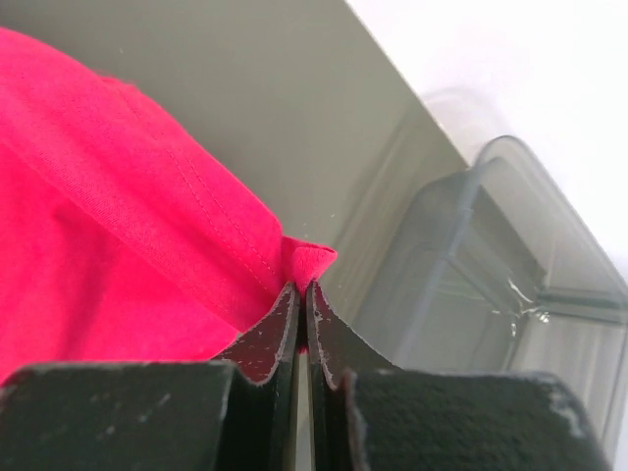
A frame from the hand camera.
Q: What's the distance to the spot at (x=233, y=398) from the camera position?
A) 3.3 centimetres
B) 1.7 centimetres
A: A) 3.3 centimetres
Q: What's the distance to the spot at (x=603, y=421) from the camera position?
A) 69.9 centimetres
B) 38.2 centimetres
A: B) 38.2 centimetres
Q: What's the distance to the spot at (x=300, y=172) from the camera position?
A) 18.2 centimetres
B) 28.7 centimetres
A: B) 28.7 centimetres
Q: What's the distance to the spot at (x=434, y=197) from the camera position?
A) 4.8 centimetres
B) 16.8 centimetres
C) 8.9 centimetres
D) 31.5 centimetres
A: D) 31.5 centimetres
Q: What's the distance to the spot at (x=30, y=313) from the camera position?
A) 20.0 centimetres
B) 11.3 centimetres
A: A) 20.0 centimetres
